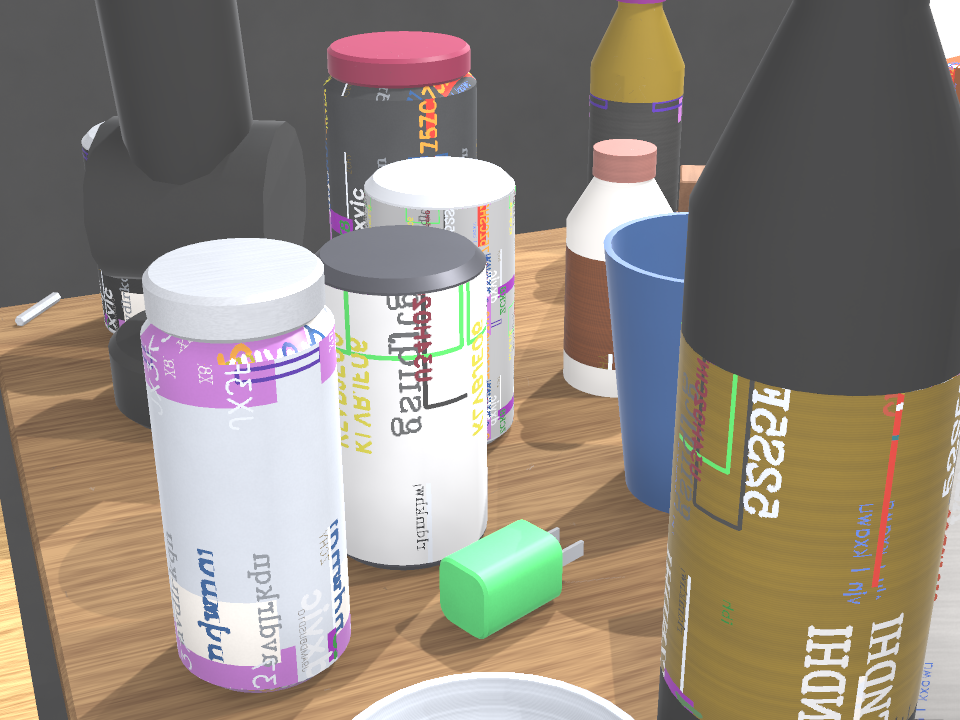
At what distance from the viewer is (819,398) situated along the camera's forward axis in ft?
1.088

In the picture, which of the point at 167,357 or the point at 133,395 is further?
the point at 133,395

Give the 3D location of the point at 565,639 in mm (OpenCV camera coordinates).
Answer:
(31, 101, 490)

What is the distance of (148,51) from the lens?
560 mm

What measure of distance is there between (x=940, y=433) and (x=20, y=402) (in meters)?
0.470

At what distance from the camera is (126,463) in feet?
2.003

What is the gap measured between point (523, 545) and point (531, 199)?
673 millimetres

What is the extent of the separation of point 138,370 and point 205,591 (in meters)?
0.207

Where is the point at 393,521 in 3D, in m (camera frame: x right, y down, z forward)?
(-0.033, 0.061, 0.517)

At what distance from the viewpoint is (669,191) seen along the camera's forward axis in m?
0.828

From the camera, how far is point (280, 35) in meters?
1.003

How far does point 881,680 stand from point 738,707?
39 millimetres

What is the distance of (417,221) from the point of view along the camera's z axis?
568 millimetres

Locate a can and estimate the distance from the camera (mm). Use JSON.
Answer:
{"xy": [410, 391], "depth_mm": 495}

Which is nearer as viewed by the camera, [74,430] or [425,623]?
[425,623]

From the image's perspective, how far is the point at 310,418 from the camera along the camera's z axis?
42.6 centimetres

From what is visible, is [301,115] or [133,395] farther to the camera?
[301,115]

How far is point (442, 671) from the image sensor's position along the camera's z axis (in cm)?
47.4
